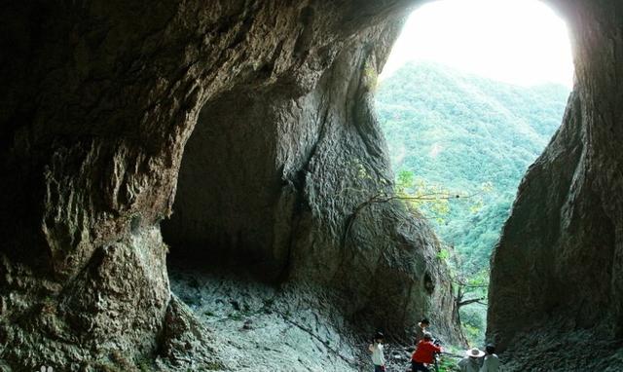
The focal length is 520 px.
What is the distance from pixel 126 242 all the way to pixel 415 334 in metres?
6.94

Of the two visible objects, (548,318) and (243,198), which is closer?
(548,318)

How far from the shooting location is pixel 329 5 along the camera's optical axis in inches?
293

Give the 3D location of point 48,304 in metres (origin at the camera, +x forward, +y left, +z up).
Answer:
(5.19, 2.61, -1.17)

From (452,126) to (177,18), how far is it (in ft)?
110

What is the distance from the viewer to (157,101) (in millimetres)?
5773

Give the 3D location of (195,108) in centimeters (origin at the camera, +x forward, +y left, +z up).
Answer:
(625, 139, 93)

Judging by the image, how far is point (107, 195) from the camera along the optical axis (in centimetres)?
558

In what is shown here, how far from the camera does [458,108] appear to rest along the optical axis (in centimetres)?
3872

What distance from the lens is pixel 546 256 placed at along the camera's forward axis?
8922 mm

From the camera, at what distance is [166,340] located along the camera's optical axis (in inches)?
245

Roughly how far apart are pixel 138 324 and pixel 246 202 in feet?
16.5

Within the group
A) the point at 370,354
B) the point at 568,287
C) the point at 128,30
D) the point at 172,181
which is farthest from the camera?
the point at 370,354

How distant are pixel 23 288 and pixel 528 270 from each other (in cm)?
778

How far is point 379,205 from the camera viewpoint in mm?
11750

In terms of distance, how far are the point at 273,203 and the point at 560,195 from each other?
5.33 m

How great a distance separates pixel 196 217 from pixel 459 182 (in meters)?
24.6

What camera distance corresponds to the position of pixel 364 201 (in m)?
11.5

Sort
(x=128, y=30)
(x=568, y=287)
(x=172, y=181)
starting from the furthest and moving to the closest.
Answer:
(x=568, y=287), (x=172, y=181), (x=128, y=30)

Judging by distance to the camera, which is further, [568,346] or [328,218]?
[328,218]

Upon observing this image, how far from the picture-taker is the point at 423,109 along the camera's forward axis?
39.4 meters

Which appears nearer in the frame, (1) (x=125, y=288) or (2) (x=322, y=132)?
(1) (x=125, y=288)

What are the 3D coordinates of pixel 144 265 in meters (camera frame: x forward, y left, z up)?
(6.13, 1.96, -0.93)
